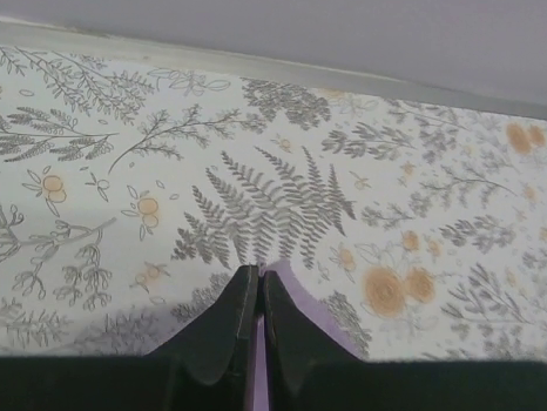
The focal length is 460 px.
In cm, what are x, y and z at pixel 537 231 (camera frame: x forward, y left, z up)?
(48.7, -27.7, -2.8)

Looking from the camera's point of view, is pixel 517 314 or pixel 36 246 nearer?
pixel 36 246

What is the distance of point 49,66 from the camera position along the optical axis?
0.969 feet

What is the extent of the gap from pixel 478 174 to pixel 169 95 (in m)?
0.318

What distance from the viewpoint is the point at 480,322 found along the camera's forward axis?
1.318 feet

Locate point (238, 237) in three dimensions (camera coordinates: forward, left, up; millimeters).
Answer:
(318, 24, -22)

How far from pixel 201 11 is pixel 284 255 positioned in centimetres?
19.0

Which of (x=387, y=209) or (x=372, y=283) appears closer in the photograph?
(x=372, y=283)

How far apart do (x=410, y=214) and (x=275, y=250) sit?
14.3cm

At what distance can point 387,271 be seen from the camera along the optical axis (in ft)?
1.216

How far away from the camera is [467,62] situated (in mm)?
483

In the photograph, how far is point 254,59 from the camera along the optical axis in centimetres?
39.3

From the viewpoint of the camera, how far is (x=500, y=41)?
0.455 meters

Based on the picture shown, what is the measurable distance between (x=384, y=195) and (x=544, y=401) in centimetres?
37.5

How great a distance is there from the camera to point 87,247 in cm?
26.8

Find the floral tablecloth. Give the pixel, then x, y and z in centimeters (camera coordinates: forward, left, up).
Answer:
(72, 173), at (27.9, 12.3, 2.0)

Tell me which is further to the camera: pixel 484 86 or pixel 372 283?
pixel 484 86

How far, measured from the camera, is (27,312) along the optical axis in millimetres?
241
